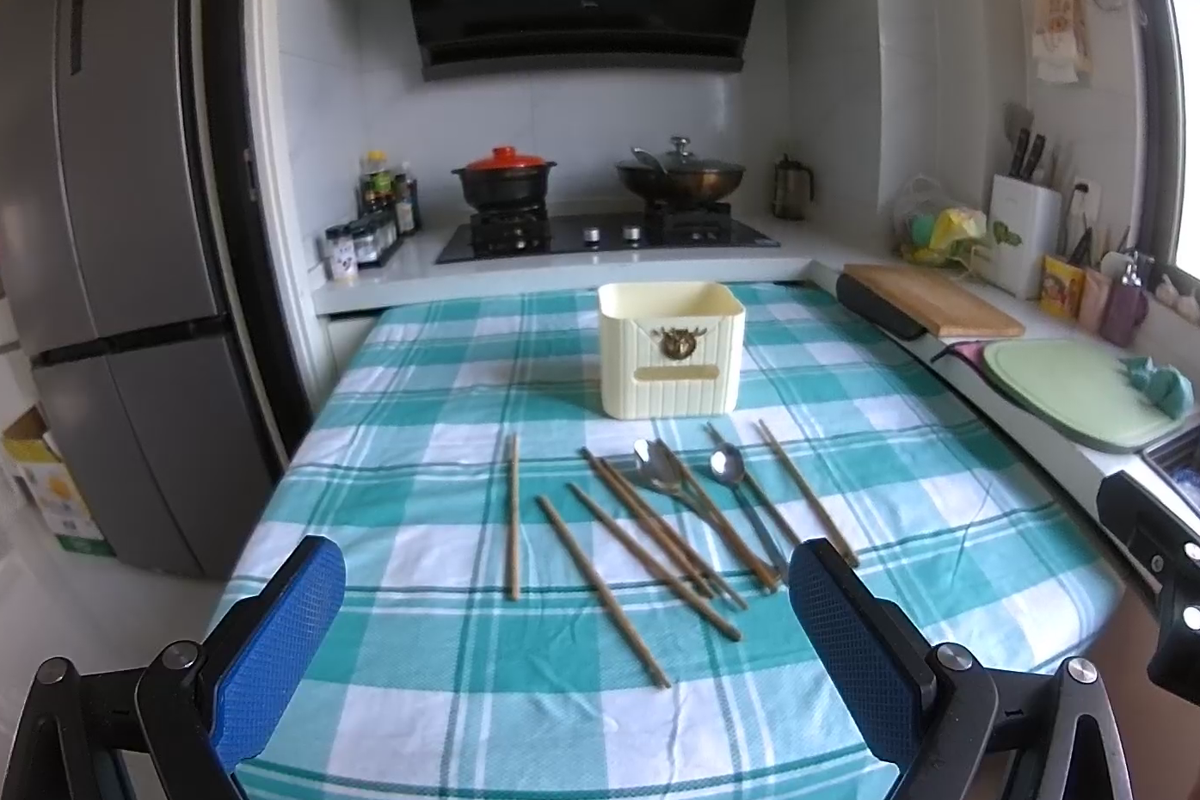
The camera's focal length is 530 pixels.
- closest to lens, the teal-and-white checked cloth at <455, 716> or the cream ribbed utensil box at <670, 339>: teal-and-white checked cloth
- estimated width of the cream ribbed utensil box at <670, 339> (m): 0.160
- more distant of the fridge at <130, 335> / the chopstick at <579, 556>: fridge
